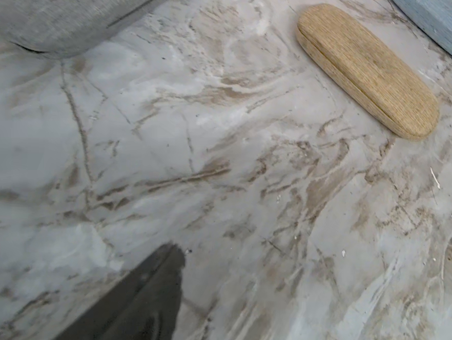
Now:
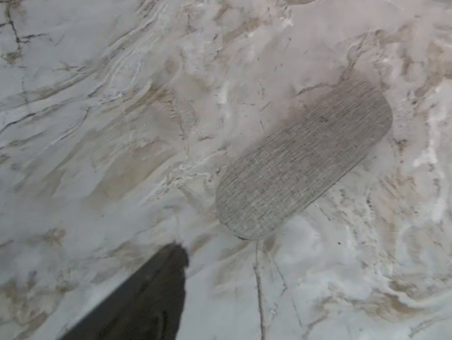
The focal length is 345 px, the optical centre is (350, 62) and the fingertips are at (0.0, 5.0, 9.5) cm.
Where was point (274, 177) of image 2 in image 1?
out of view
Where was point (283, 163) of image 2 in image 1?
out of view
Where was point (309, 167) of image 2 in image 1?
out of view
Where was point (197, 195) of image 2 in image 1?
out of view
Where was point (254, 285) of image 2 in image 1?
[65, 100]
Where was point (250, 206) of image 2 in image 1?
[39, 12]
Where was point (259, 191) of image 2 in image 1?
out of view
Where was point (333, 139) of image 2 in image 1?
out of view
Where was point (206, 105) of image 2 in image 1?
out of view
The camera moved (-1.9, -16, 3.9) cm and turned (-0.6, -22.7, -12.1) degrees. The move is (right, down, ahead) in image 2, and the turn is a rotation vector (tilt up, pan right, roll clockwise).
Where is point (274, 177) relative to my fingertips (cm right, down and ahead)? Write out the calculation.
Match in image 1: out of view, so can't triangulate
Depth ≈ 25.6 cm
Right of the camera ≈ -5.6 cm
Down from the camera ≈ 7.9 cm
Offset = (right, down, depth) − fingertips = (-5.6, 7.9, 25.6) − (0.0, 5.0, 9.5) = (-5.6, 2.9, 16.1) cm
If I closed now, would that point be between the fingertips? no
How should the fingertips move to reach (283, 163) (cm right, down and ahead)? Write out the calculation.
Match in image 1: out of view, so can't triangulate
Depth ≈ 26.2 cm
Right of the camera ≈ -5.0 cm
Down from the camera ≈ 7.1 cm
Offset = (right, down, depth) − fingertips = (-5.0, 7.1, 26.2) − (0.0, 5.0, 9.5) = (-5.0, 2.1, 16.7) cm
If I closed now, would that point be between the fingertips? no
